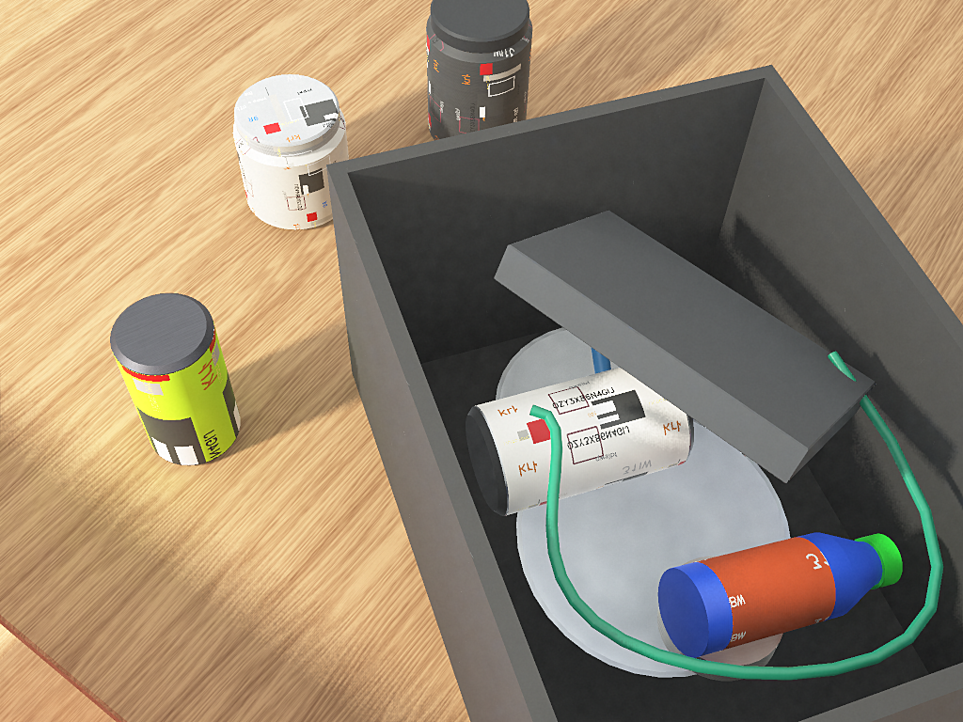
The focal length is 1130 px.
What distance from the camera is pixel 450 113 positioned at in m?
0.952

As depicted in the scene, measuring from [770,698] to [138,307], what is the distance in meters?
0.477

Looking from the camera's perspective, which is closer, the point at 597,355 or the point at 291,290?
the point at 597,355

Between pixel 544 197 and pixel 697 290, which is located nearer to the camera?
pixel 697 290

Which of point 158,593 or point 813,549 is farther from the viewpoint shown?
point 158,593

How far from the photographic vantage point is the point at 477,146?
0.695 meters

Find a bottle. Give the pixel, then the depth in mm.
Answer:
(771, 588), 602 mm

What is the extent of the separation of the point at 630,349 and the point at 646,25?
0.585m

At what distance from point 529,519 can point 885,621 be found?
0.257m

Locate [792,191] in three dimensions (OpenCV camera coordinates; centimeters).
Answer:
(20.3, -11.1, 73.8)

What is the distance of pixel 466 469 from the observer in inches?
31.86

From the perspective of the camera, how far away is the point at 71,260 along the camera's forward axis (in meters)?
0.916

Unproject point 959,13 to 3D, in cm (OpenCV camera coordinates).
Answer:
(47.6, -34.6, 112.6)

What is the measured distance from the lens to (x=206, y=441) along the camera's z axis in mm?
786

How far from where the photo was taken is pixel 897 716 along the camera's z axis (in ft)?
1.655

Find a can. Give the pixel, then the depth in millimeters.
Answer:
(594, 436), 639 millimeters

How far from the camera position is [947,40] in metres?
1.101

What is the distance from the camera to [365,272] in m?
0.635

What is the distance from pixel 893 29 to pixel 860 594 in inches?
27.10
